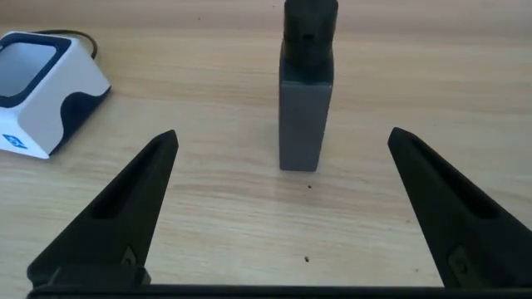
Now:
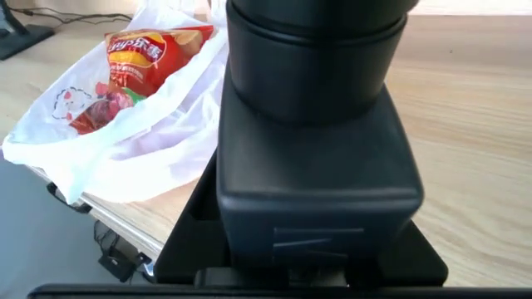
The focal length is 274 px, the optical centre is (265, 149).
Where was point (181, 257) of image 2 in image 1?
on the gripper
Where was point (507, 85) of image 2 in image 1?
[239, 43]
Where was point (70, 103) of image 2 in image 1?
out of view
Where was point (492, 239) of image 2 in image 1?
[189, 173]
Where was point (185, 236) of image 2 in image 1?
on the gripper
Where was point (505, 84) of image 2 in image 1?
[239, 41]
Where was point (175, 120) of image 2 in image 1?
out of view
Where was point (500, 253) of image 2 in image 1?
[191, 183]
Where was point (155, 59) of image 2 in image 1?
out of view
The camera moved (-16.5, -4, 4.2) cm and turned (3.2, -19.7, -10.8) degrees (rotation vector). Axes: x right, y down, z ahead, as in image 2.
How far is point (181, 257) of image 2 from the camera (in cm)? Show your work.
Same point in image 1: it moves with the camera, so can't triangulate
Estimated depth ≈ 7.0 cm
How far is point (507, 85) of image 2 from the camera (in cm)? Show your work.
Same point in image 1: (239, 43)
Lens distortion: small
With the camera's turn undone = (239, 43) rotated by (-3.2, 19.7, 10.8) degrees = (353, 63)
Disparity in x = 353 − 507 = -154 px
Pixels from centre = 353 − 265 = 88 px
Depth = (focal length × move right − pixels from centre × move ahead) / disparity = (274 × (-16.5) − 88 × 4.2) / (-154) = (-4521 − 369.6) / (-154) = -4890.6 / (-154) = 31.8 cm
